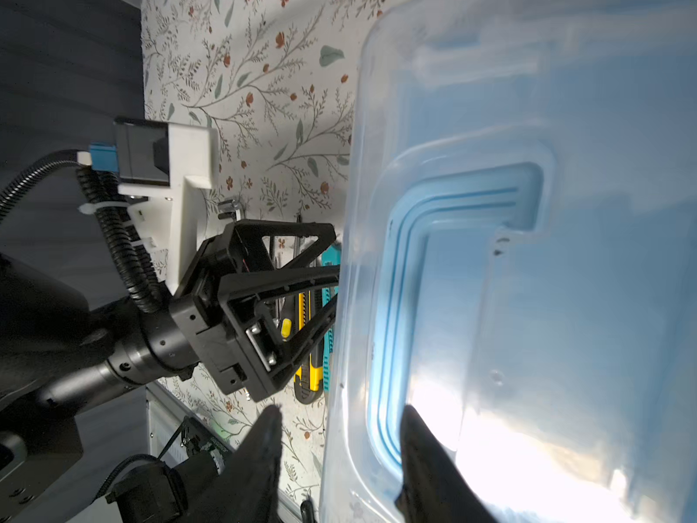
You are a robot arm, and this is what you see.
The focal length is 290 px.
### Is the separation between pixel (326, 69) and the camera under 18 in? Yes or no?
yes

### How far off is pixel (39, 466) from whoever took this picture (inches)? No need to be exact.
around 6 in

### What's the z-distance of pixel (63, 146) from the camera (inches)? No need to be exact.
around 20 in

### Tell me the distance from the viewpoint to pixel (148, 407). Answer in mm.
around 654 mm

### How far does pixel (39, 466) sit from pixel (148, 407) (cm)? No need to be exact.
around 60 cm

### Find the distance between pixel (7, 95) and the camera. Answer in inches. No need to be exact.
around 17 in

